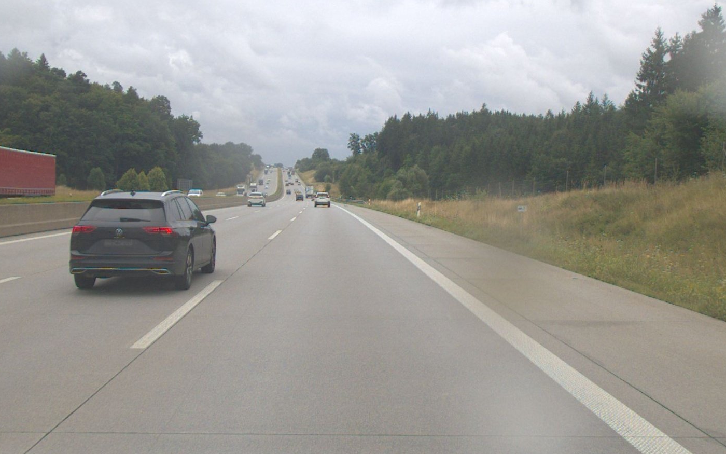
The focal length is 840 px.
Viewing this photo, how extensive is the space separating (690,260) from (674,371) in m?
13.4

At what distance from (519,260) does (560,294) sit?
20.9 feet

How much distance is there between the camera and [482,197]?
189 feet

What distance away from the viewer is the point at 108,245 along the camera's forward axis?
9.90 metres

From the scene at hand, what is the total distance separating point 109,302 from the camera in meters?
10.8

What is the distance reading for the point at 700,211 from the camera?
2591cm

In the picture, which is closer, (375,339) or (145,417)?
(145,417)

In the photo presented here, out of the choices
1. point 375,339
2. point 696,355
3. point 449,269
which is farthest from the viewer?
point 449,269

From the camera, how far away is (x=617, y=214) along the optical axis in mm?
31160

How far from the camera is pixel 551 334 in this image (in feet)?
30.5

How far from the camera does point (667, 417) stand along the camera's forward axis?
19.4 ft

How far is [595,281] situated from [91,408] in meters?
10.8

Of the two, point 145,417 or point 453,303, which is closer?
point 145,417

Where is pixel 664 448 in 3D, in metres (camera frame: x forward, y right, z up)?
(5.19, 1.84, -1.28)

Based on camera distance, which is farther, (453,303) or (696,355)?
(453,303)

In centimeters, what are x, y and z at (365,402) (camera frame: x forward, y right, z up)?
(617, 2, -122)

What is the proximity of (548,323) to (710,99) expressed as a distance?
48.6 m

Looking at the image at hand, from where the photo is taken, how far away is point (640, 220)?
91.9 feet

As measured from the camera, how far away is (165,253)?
1062 cm

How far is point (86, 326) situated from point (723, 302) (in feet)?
26.0

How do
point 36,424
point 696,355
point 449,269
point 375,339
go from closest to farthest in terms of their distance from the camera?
1. point 36,424
2. point 696,355
3. point 375,339
4. point 449,269

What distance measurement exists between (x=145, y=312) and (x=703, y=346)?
6.47m

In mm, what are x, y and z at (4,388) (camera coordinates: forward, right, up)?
(6404, -2738, -1171)
